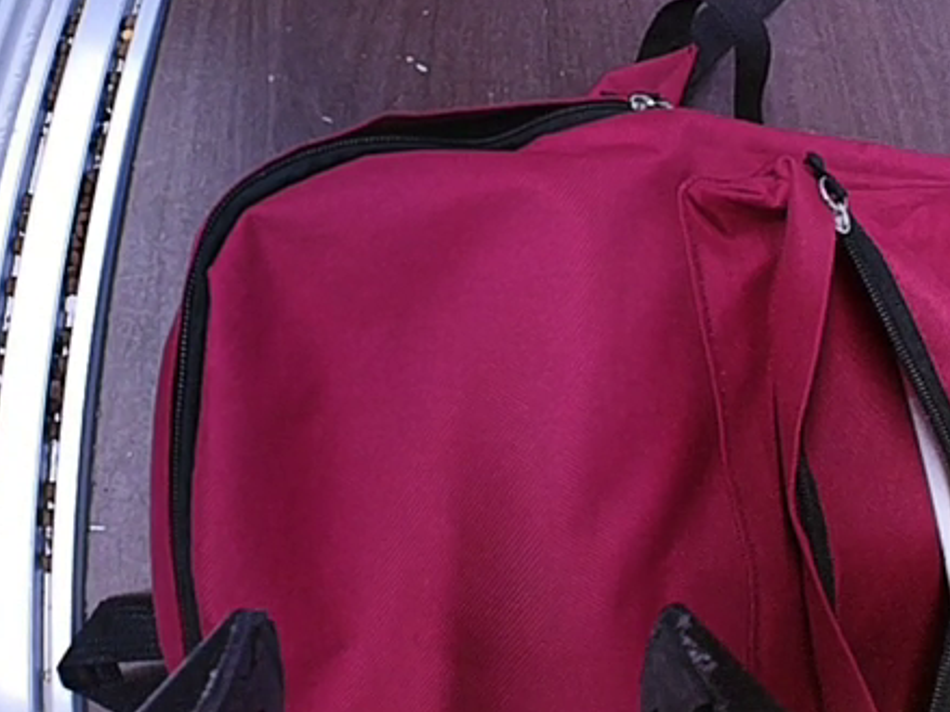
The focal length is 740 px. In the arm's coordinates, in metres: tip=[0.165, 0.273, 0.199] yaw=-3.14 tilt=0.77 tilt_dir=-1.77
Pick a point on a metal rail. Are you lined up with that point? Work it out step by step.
Metal rail: at (5, 280)
Going straight down, the gripper lands at: (390, 577)
Offset right in the image ≈ -0.159 m
Offset up in the image ≈ 0.104 m
Image right, in the arm's axes = (cos(yaw), sin(yaw)) = (cos(-3.14), sin(-3.14)) = (-1.000, -0.002)
Image up, in the arm's axes = (-sin(yaw), cos(yaw)) = (0.002, -1.000)
Move = offset right × image right + offset up × image up = -0.159 × (-1.000, -0.002) + 0.104 × (0.002, -1.000) = (0.159, -0.104) m
Target = tip + move = (0.165, 0.273) + (0.159, -0.104) = (0.324, 0.169) m
Length of the move = √(0.159² + (-0.104)²) = 0.190 m
Lined up (within 0.02 m)? 0.190 ≥ 0.02, so no
